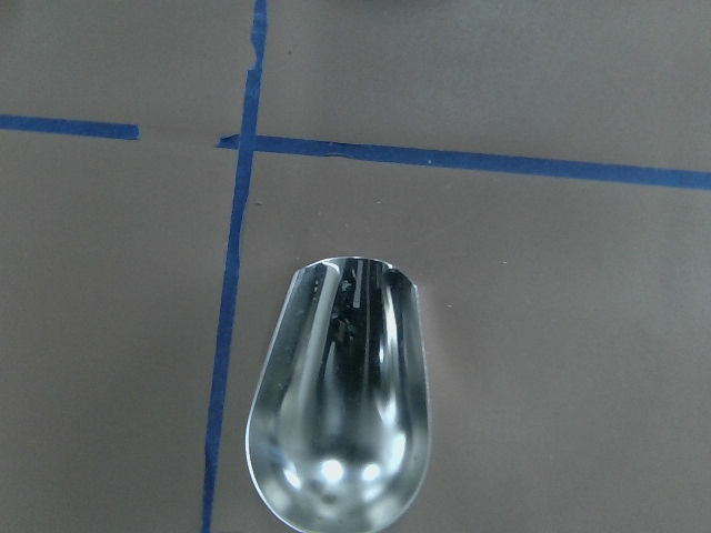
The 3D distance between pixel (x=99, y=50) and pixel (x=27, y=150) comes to 3 in.
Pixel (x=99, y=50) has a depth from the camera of 13 in.
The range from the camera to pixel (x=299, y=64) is 12 in.
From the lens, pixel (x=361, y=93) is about 12 in away.
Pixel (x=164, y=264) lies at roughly 13 in from the camera.
